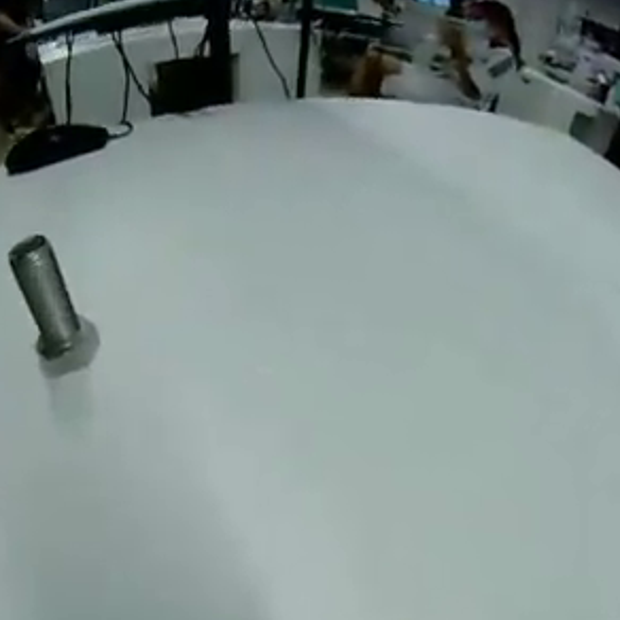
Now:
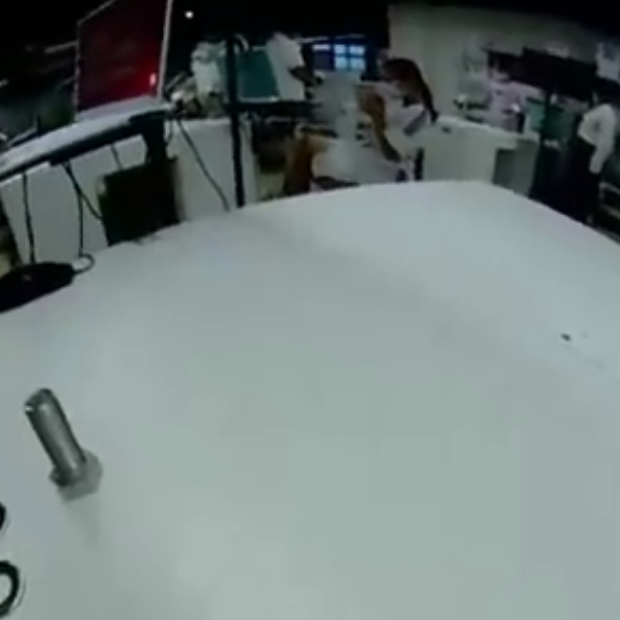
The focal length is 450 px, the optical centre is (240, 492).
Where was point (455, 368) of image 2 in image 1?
[527, 300]
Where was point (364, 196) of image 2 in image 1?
[436, 112]
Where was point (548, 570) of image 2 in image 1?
[604, 557]
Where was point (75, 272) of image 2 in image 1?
[109, 137]
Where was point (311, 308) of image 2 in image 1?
[371, 202]
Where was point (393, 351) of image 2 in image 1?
[461, 265]
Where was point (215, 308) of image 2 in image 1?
[260, 185]
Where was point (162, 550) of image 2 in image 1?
[154, 447]
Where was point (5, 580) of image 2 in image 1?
out of view
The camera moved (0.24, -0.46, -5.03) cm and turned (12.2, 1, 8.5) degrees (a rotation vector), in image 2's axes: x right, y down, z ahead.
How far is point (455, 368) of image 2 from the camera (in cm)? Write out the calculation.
In image 1: (527, 300)
Lens distortion: too large to triangulate
Depth ≈ 31.4 cm
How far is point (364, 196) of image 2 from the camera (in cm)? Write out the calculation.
In image 1: (436, 112)
Lens distortion: too large to triangulate
Depth ≈ 61.8 cm
